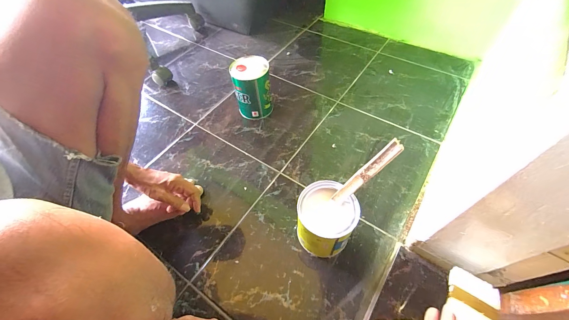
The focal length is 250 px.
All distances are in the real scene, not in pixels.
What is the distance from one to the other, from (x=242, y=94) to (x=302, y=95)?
20.5cm

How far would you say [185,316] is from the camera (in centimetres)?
43.5

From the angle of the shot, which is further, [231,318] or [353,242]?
[353,242]

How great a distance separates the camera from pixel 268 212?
563 mm

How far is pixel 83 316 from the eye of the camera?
103mm

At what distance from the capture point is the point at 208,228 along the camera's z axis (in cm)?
55.2

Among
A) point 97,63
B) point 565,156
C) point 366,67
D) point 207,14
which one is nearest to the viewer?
point 565,156

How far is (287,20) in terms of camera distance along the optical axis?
3.464 feet

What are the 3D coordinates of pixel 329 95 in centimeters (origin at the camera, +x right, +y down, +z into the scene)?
(13.7, -19.6, 77.2)

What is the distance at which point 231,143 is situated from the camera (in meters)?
0.682

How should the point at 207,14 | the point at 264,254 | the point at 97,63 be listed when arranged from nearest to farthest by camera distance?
1. the point at 97,63
2. the point at 264,254
3. the point at 207,14

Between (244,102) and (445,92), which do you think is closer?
(244,102)

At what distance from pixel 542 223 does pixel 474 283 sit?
14.8 centimetres

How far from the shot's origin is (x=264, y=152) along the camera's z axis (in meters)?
0.662

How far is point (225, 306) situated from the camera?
46.3cm

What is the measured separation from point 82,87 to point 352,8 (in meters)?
1.214

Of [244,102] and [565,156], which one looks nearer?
[565,156]

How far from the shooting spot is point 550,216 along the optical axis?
26.4 cm

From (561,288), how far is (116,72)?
603 millimetres

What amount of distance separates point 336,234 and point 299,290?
0.493 feet

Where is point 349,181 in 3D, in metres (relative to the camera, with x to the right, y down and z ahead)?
(0.113, 0.037, 0.437)

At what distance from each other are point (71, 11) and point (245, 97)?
436 mm

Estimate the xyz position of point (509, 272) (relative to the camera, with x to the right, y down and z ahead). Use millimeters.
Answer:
(338, 168, 379)
